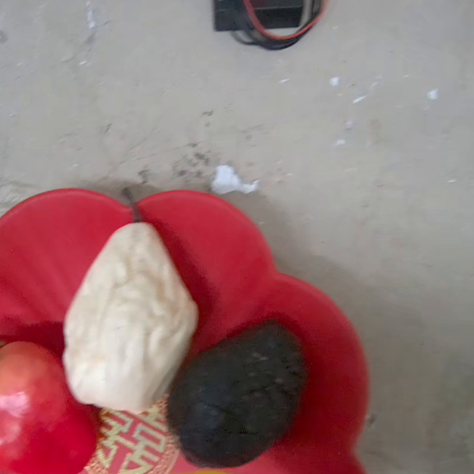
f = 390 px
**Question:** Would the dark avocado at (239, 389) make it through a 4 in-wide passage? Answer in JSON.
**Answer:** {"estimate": true}

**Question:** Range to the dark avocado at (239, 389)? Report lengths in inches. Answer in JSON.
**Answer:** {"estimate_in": 7.2}

